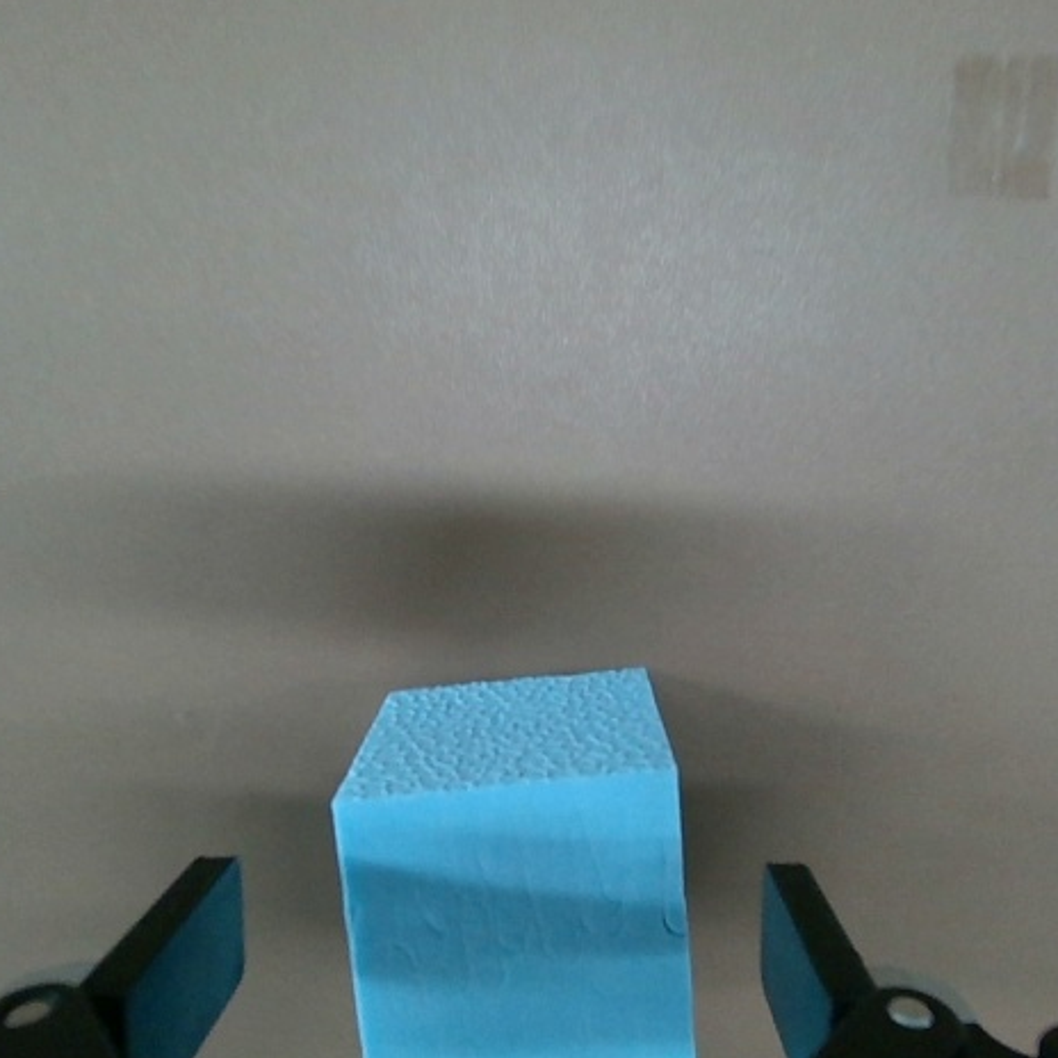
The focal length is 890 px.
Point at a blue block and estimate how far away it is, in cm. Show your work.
Location: (505, 810)
Opposite edges: (346, 896), (680, 874)
Apparent size = √((680 − 346)² + (896 − 874)²) = 335 px
Physical size ≈ 5.8 cm
Distance from the camera = focal length × physical size ÷ apparent size = 890 × 5.8 ÷ 335 = 15.4 cm
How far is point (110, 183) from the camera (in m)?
0.183
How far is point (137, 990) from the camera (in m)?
0.114
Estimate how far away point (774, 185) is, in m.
0.184
